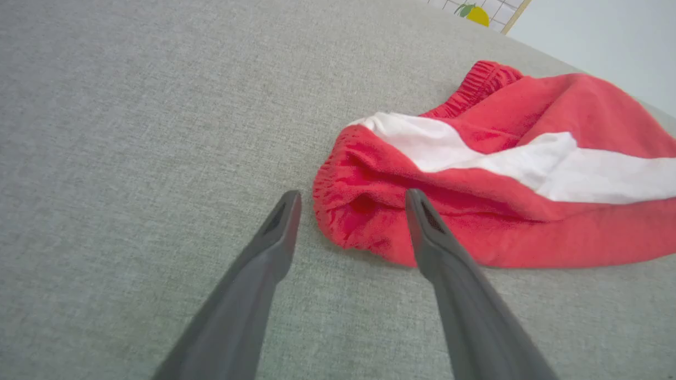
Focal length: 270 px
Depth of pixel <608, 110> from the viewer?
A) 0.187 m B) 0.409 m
A
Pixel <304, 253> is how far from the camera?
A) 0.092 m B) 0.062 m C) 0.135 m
C
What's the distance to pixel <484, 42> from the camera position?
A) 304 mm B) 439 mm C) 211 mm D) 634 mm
A
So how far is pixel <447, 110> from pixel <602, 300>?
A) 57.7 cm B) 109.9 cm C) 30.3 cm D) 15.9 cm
D
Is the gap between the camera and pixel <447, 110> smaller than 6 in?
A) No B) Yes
A
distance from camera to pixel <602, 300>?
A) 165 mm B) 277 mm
A
